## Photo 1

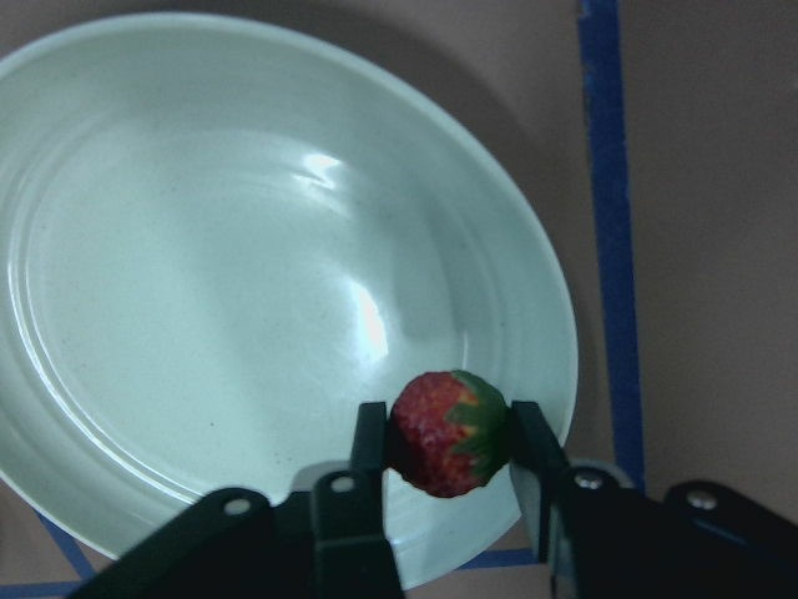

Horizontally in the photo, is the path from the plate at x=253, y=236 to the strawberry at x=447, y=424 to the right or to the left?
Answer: right
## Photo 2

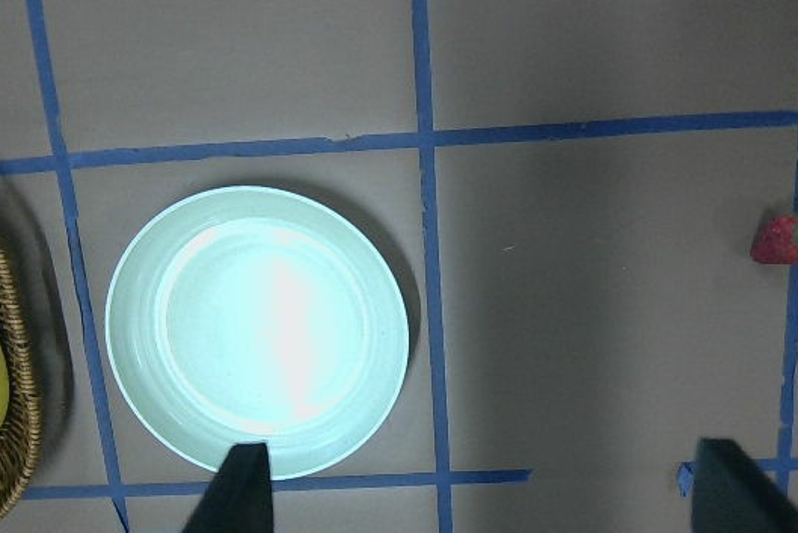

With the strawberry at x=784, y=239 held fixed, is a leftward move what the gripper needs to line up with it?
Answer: no
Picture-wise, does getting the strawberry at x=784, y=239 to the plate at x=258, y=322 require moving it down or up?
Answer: down
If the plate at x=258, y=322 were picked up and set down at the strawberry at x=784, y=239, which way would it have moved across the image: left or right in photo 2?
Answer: right
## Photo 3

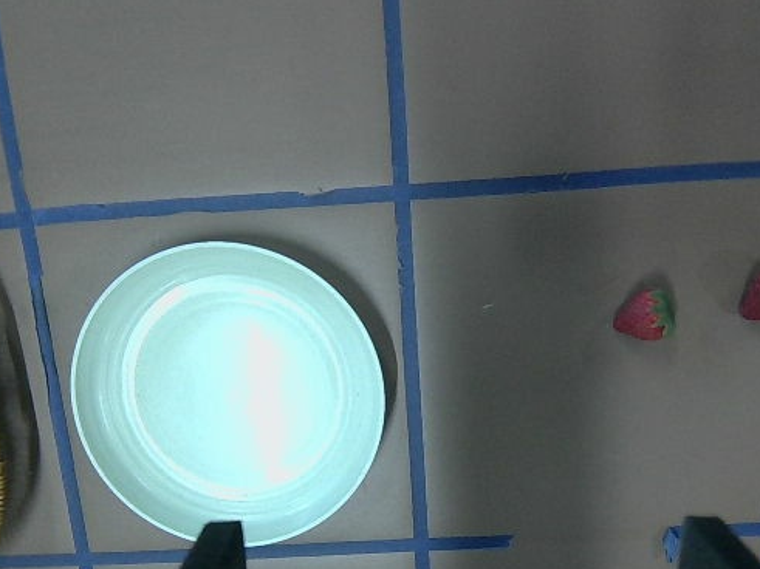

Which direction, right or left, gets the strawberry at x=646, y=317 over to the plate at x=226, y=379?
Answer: left
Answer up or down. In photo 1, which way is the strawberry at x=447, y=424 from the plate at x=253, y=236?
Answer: down
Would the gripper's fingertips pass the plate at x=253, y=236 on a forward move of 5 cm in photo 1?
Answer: yes
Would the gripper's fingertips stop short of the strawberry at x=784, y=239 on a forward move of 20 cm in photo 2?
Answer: yes
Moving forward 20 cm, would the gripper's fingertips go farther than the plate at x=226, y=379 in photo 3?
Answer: no
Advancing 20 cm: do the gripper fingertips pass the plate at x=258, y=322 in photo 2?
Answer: no
